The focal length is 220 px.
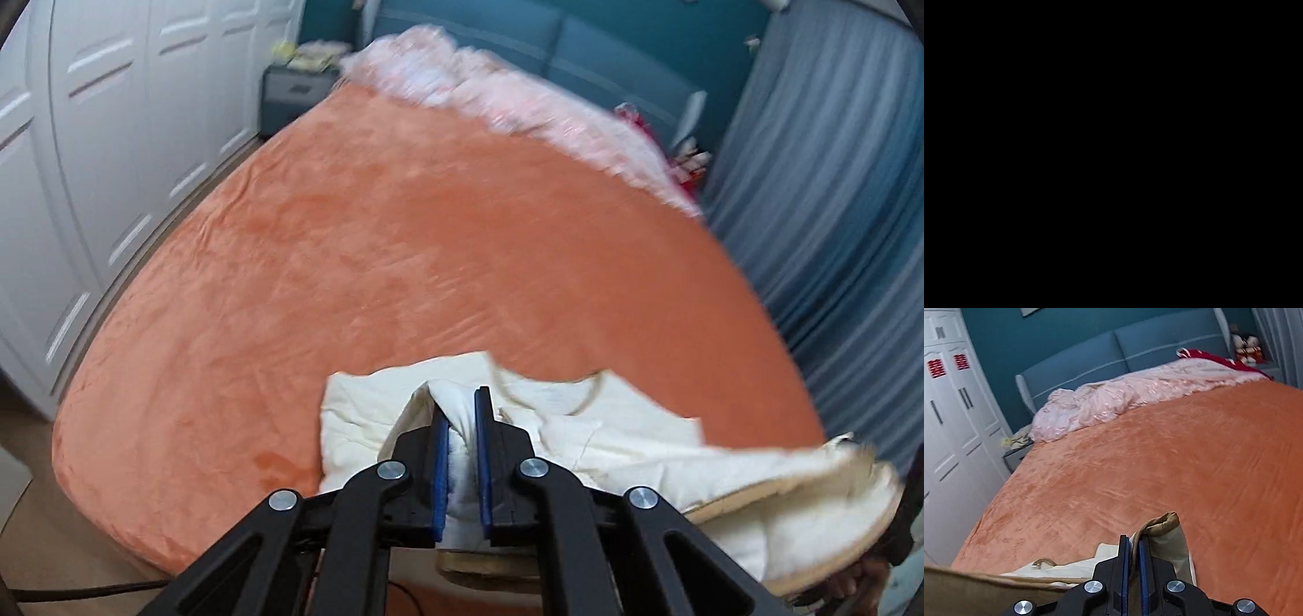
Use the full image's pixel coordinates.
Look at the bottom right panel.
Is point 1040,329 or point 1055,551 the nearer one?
point 1055,551

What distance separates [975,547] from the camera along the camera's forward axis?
70.7 cm

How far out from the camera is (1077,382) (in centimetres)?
183.7

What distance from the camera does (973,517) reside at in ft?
5.022

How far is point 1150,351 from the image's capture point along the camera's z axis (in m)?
1.707

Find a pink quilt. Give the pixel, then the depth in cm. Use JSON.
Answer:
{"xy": [1141, 395], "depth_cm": 144.7}

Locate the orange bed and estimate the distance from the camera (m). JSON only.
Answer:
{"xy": [1242, 479], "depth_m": 0.492}

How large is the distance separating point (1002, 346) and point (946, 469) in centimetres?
129.0

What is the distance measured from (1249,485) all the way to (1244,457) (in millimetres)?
130

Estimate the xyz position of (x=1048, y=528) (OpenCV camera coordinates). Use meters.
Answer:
(-0.196, 0.193, 0.641)

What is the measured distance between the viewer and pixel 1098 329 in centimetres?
178.4

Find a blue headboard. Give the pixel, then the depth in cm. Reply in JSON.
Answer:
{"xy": [1118, 351], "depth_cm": 176.5}

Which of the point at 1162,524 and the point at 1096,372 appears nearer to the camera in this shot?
the point at 1162,524

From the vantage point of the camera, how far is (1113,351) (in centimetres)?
176.7

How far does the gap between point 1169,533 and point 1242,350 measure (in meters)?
2.222

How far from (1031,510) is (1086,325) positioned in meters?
1.716

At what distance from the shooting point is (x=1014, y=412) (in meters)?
2.171

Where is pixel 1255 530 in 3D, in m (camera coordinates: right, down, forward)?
(0.263, 0.122, 0.350)

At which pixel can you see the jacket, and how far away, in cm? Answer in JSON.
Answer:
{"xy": [1162, 537], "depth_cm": 11.4}

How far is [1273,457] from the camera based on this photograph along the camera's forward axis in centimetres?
50.8

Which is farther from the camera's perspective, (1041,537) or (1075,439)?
(1075,439)
